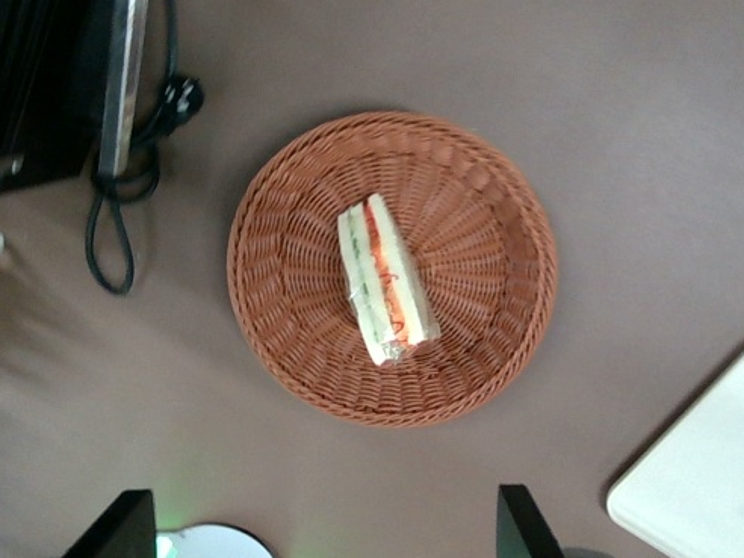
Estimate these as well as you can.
Query: Hey, how wide's the basket?
Result: Around 294 mm, I'd say.
Query: Tell me how wide the sandwich is.
Result: My estimate is 59 mm.
Query: Of the two, the sandwich and the tray, which one is farther back?
Result: Looks like the tray.
Query: Estimate the distance from the camera to the basket.
Result: About 575 mm from the camera.
